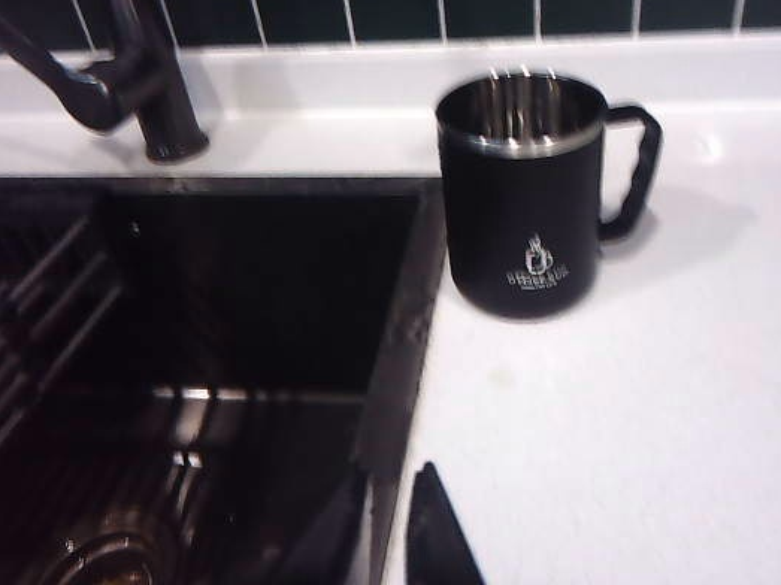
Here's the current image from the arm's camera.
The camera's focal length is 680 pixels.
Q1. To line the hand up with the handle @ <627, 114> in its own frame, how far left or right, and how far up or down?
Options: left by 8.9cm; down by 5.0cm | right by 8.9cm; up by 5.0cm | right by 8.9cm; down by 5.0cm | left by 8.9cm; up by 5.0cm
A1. right by 8.9cm; down by 5.0cm

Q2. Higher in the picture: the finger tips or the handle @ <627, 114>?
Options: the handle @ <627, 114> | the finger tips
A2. the handle @ <627, 114>

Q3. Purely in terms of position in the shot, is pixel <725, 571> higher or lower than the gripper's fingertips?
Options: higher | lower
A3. lower

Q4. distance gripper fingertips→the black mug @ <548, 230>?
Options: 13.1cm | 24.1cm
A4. 24.1cm

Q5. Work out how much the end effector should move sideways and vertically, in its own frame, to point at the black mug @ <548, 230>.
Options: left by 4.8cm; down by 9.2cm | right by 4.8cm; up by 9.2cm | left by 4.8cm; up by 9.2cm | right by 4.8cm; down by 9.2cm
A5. right by 4.8cm; down by 9.2cm

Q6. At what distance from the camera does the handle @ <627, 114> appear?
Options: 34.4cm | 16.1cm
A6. 34.4cm

